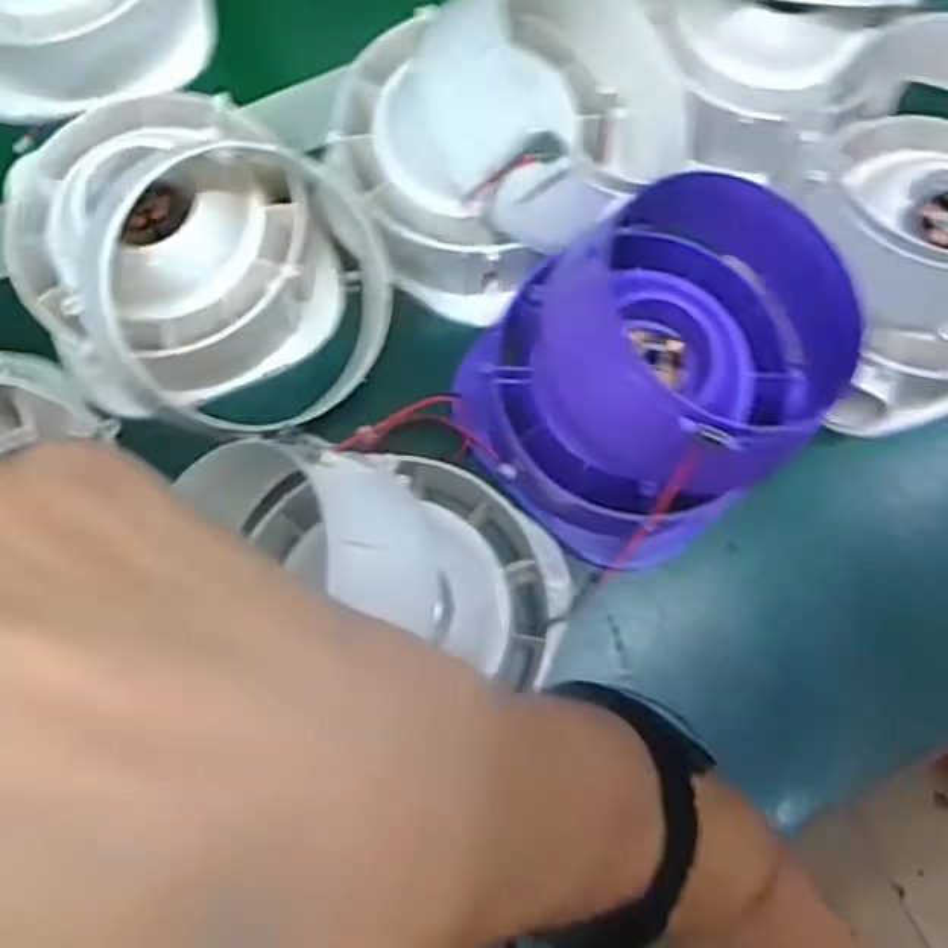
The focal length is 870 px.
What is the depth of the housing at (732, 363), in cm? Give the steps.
Opposite edges: (509, 496), (826, 236)
Physical span: about 17.1 cm
Span in the image = sqrt((826 - 509)^2 + (496 - 236)^2) = 410 px
Distance from the camera = focal length * physical span / span in the image = 870 * 17.1 / 410 = 36.3 cm
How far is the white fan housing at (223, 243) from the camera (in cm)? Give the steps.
Opposite edges: (6, 264), (390, 264)
Physical span: about 17.8 cm
Span in the image = 390 - 6 = 384 px
Distance from the camera = focal length * physical span / span in the image = 870 * 17.8 / 384 = 40.3 cm
